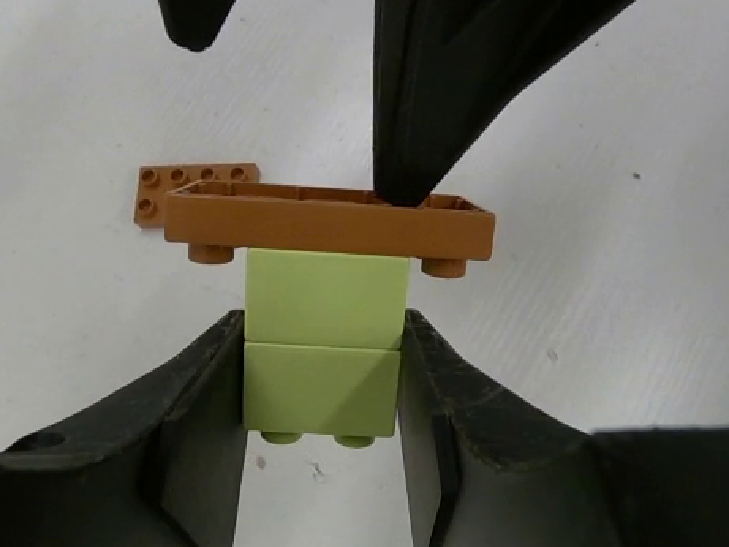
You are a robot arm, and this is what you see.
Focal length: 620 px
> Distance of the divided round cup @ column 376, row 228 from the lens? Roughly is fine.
I can't tell, because I don't see any divided round cup.
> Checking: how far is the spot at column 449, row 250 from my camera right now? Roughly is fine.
Its depth is about 12 cm.
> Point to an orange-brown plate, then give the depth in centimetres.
column 326, row 223, 12 cm
